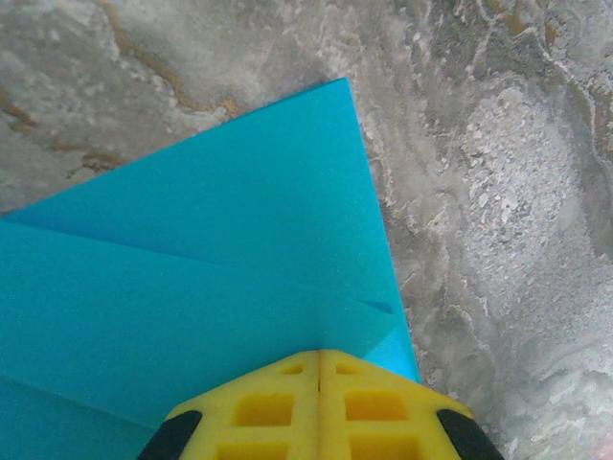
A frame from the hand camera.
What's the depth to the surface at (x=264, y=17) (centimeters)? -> 6.5
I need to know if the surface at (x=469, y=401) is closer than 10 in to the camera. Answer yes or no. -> yes
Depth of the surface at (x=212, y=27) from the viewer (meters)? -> 0.061
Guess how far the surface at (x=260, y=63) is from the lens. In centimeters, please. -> 6.6
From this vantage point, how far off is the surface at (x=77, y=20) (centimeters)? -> 5.3
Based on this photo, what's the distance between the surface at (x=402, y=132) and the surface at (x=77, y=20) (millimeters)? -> 64
